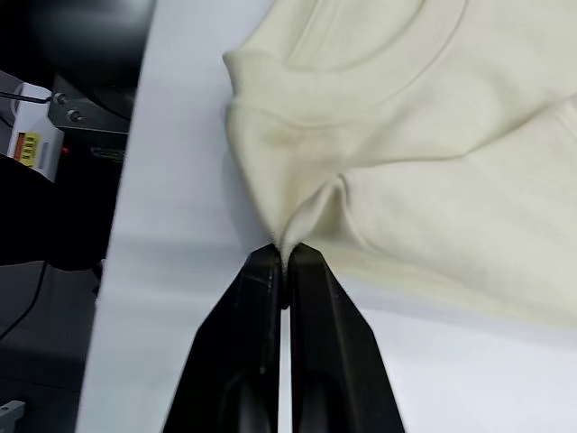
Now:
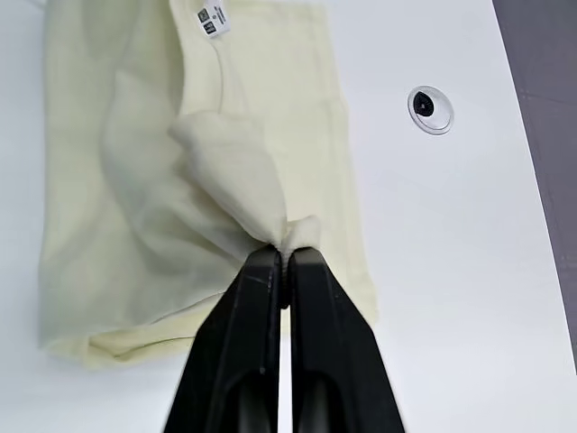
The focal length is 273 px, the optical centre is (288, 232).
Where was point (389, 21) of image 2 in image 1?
out of view
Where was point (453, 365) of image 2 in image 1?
out of view
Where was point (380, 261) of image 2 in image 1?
out of view
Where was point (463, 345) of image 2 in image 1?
out of view
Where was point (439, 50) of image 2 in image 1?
out of view
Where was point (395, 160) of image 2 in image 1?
out of view
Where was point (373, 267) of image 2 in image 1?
out of view
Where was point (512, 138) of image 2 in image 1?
out of view
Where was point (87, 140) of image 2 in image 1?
out of view
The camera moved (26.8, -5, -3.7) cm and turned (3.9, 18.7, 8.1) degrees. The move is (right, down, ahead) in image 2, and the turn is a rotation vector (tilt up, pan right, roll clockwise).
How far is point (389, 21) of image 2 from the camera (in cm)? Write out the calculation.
Match in image 1: out of view, so can't triangulate
Estimated depth ≈ 30.9 cm
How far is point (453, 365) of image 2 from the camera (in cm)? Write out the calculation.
Match in image 1: out of view, so can't triangulate
Estimated depth ≈ 25.0 cm
